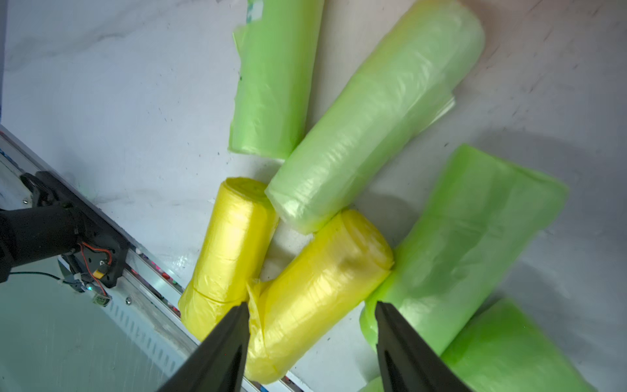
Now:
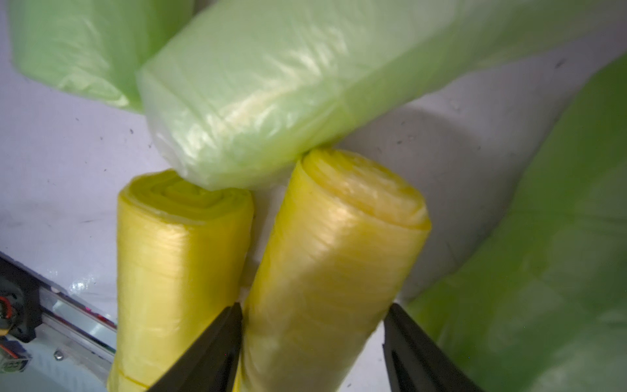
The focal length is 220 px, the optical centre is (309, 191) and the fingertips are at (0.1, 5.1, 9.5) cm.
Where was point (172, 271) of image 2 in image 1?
[242, 225]
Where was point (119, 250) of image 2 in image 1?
[215, 211]
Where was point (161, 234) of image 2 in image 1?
[241, 205]
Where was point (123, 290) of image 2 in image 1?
[212, 233]
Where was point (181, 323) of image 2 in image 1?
[238, 257]
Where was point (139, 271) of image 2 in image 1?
[225, 223]
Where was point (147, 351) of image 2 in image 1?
[215, 273]
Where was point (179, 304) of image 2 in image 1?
[241, 245]
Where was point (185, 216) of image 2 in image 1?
[252, 198]
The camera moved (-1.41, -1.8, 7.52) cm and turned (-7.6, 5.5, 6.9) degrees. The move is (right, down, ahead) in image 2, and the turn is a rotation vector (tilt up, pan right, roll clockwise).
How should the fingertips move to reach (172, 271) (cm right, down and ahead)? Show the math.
In image 1: (242, 225)
Lens distortion: small
With the camera's turn undone = (242, 225) rotated by (7.6, -5.5, -6.9) degrees = (222, 205)
Shift in y = 205 - 271 = -66 px
Pixels from centre = 205 - 191 = 14 px
Depth = (focal length × move down - pixels from centre × move ahead) / shift = (220 × (-1.8) - 14 × 7.52) / (-66) = (-396 - 105.28) / (-66) = -501.28 / (-66) = 7.6 cm
Right of the camera ≈ -4.7 cm
Down from the camera ≈ 2.6 cm
Offset = (right, down, depth) - fingertips = (-4.7, 2.6, 7.6) - (0.1, 5.1, 9.5) = (-4.8, -2.5, -1.9) cm
Between the fingers? no
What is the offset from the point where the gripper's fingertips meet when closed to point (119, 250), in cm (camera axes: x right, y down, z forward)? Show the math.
In image 1: (215, 211)
Lens distortion: small
With the camera's turn undone = (215, 211) rotated by (7.6, -5.5, -6.9) degrees = (191, 195)
Shift in x = 191 - 119 = 72 px
Pixels from centre = 191 - 309 = -118 px
Depth = (focal length × move right - pixels from centre × move ahead) / shift = (220 × (-1.41) - (-118) × 7.52) / 72 = (-310.2 - (-887.36)) / 72 = 577.16 / 72 = 8.0 cm
Right of the camera = (x - centre x) × depth / focal length = (119 - 309) × 8.0 / 220 = -6.9 cm
Down from the camera = (y - centre y) × depth / focal length = (250 - 191) × 8.0 / 220 = 2.1 cm
Offset = (right, down, depth) - fingertips = (-6.9, 2.1, 8.0) - (0.1, 5.1, 9.5) = (-7.0, -3.0, -1.5) cm
Between the fingers? no
